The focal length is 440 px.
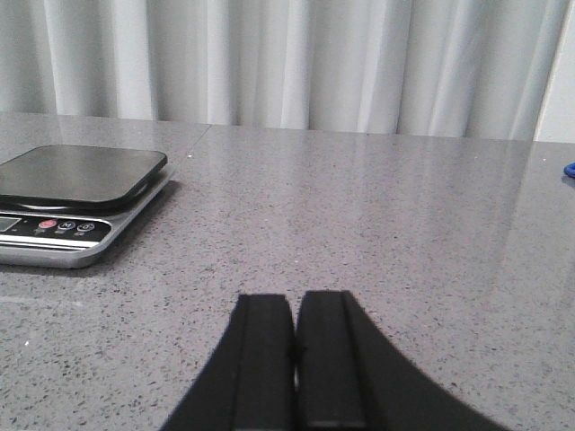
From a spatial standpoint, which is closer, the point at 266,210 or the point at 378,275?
the point at 378,275

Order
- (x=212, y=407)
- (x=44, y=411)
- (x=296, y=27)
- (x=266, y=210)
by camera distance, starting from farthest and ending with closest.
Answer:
(x=296, y=27) → (x=266, y=210) → (x=44, y=411) → (x=212, y=407)

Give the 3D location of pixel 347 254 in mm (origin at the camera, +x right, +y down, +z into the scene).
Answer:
(51, 40, 359)

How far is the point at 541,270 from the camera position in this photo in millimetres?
352

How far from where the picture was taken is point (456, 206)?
0.475 meters

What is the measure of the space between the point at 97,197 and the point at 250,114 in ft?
1.545

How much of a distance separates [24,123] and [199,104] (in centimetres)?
27.5

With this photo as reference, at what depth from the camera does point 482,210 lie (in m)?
0.465

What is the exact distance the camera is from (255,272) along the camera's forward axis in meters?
0.326

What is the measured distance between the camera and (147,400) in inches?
8.43

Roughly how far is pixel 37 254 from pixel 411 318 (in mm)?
250

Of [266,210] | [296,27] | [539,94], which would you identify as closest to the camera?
[266,210]

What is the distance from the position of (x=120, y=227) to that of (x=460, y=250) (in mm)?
277

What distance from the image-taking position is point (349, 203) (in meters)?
0.464

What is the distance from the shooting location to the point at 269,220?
0.414m

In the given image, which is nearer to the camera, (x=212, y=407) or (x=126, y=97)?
(x=212, y=407)

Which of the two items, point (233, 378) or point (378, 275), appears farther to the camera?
point (378, 275)

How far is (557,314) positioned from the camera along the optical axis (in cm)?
29.8

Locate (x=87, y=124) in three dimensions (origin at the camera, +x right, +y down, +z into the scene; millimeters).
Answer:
(-321, -132, 726)

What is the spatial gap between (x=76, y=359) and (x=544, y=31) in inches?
31.34

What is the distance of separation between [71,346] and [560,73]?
0.810 metres

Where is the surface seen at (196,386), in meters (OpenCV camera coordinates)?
(-0.015, 0.031, 0.077)

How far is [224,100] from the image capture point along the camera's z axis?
76.7 centimetres
